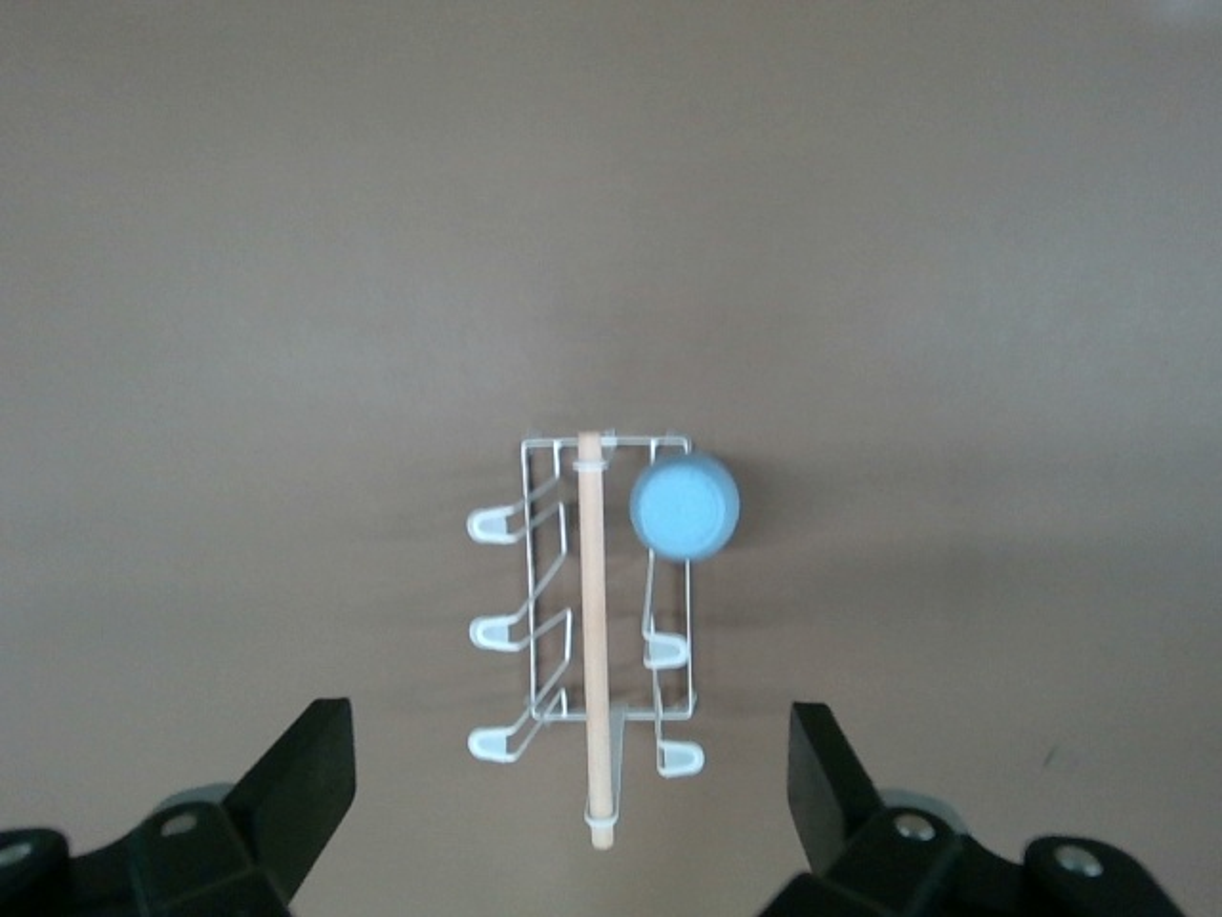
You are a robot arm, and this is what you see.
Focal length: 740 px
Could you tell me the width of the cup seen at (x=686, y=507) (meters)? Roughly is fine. I'd put it at 0.07 m.
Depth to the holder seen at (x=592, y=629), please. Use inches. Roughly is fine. It's roughly 17 in from the lens.
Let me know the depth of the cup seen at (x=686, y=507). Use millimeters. I'd say 440 mm.
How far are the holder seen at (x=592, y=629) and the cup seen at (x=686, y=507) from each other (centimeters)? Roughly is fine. That's roughly 9 cm.
